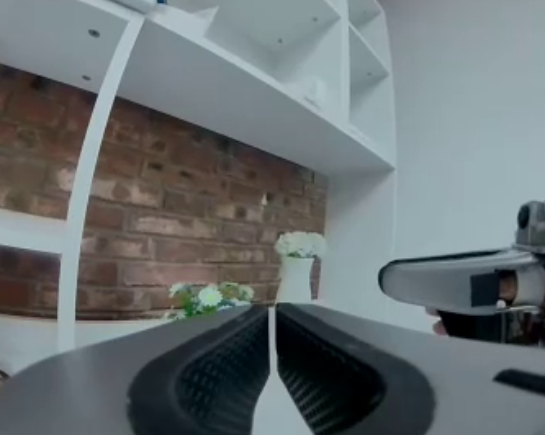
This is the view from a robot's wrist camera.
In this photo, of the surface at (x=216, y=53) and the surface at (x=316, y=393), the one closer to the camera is the surface at (x=316, y=393).
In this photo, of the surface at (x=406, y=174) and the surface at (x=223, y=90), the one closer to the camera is the surface at (x=223, y=90).
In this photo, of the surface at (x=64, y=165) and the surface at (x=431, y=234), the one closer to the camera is the surface at (x=64, y=165).
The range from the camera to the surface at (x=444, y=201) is 83.2 centimetres.
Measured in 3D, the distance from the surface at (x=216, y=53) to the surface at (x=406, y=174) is 92.3 centimetres.
